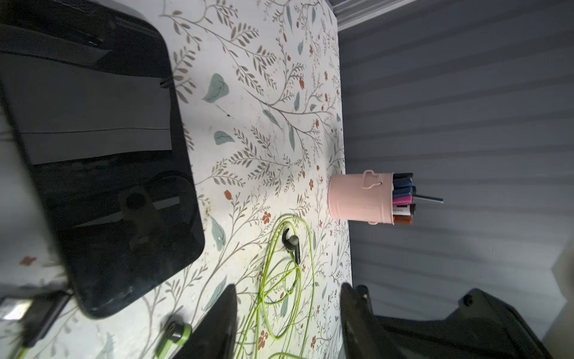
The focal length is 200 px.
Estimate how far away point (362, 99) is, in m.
0.526
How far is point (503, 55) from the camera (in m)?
0.387
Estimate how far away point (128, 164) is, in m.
0.115
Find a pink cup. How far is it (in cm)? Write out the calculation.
Pixel: (359, 196)
Edge pixels: (360, 174), (360, 220)
Span in the image = 220 − 174 = 46 px
Actual span ≈ 8.4 cm
Depth = focal length × actual span ÷ span in the image = 200 × 8.4 ÷ 46 = 36.5 cm
